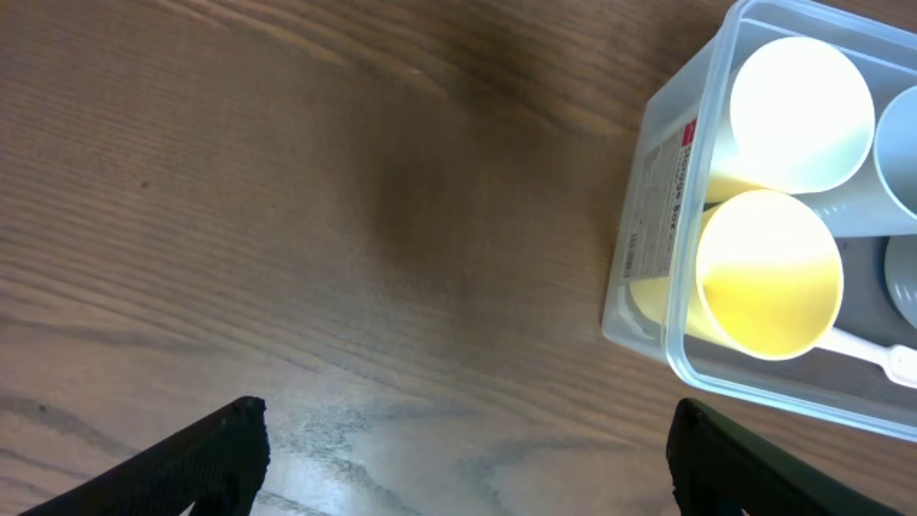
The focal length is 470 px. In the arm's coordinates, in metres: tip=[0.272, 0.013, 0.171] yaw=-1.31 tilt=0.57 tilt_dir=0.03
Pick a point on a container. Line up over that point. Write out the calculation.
Container: at (826, 386)
Spot straight below the gripper: (414, 345)
Offset right in the image ≈ 0.274 m
Offset up in the image ≈ -0.029 m
Image right, in the arm's axes = (cos(yaw), sin(yaw)) = (cos(-1.31), sin(-1.31)) = (0.258, -0.966)
Image up, in the arm's axes = (-sin(yaw), cos(yaw)) = (0.966, 0.258)
Move = offset right · image right + offset up · image up = 0.274 · (0.258, -0.966) + (-0.029) · (0.966, 0.258) = (0.043, -0.272) m
Target = tip + move = (0.272, 0.013) + (0.043, -0.272) = (0.315, -0.259) m
Length of the move = √(0.043² + (-0.272)²) = 0.275 m
Lined up before moving (within 0.02 m)? 0.275 ≥ 0.02, so no
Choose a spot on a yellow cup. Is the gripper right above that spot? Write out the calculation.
Yellow cup: at (768, 273)
Spot straight below the gripper: (414, 345)
Offset right in the image ≈ 0.179 m
Offset up in the image ≈ 0.042 m
Image right, in the arm's axes = (cos(yaw), sin(yaw)) = (cos(-1.31), sin(-1.31)) = (0.258, -0.966)
Image up, in the arm's axes = (-sin(yaw), cos(yaw)) = (0.966, 0.258)
Move = offset right · image right + offset up · image up = 0.179 · (0.258, -0.966) + 0.042 · (0.966, 0.258) = (0.087, -0.162) m
Target = tip + move = (0.272, 0.013) + (0.087, -0.162) = (0.359, -0.149) m
Length of the move = √(0.087² + (-0.162)²) = 0.184 m
Lined up (within 0.02 m)? 0.184 ≥ 0.02, so no
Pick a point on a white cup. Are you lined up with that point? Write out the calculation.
White cup: at (797, 122)
Spot straight below the gripper: (414, 345)
Offset right in the image ≈ 0.177 m
Offset up in the image ≈ 0.113 m
Image right, in the arm's axes = (cos(yaw), sin(yaw)) = (cos(-1.31), sin(-1.31)) = (0.258, -0.966)
Image up, in the arm's axes = (-sin(yaw), cos(yaw)) = (0.966, 0.258)
Move = offset right · image right + offset up · image up = 0.177 · (0.258, -0.966) + 0.113 · (0.966, 0.258) = (0.155, -0.142) m
Target = tip + move = (0.272, 0.013) + (0.155, -0.142) = (0.427, -0.129) m
Length of the move = √(0.155² + (-0.142)²) = 0.210 m
Lined up (within 0.02 m)? 0.210 ≥ 0.02, so no
